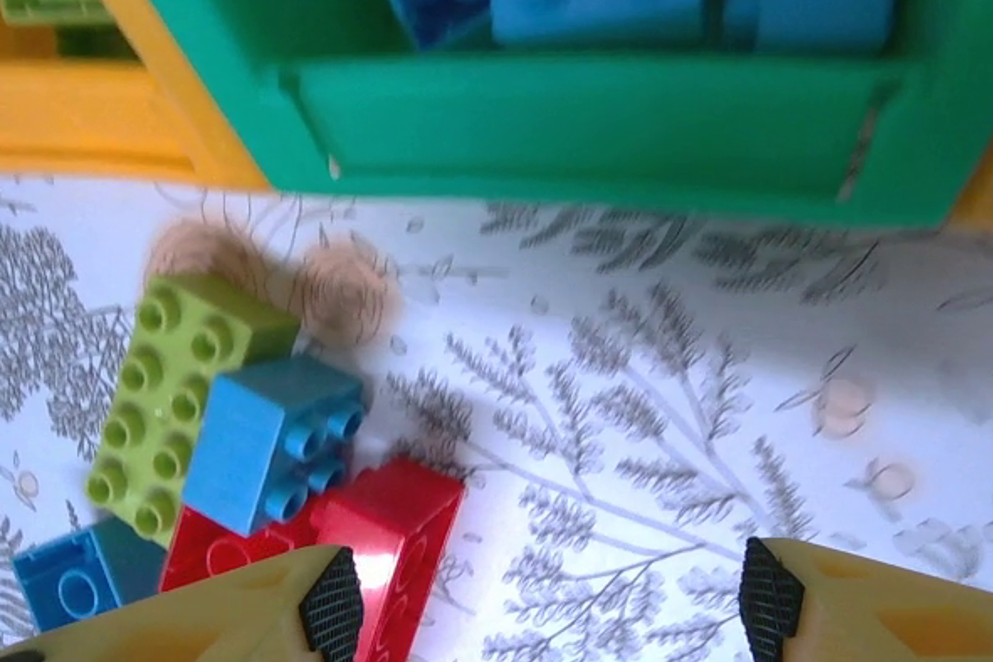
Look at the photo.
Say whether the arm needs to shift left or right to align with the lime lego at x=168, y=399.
Left.
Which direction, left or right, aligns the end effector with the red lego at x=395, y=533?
Left.
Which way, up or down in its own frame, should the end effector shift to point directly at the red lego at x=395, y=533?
Down.
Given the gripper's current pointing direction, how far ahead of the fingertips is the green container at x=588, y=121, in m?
0.038 m.
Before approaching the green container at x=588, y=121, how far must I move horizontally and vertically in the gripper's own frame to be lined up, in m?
0.006 m right / 0.056 m up.
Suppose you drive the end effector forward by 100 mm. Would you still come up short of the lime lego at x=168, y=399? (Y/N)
N.
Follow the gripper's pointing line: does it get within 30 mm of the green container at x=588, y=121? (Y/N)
N.
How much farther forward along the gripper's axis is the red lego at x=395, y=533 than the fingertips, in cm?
3.3 cm.
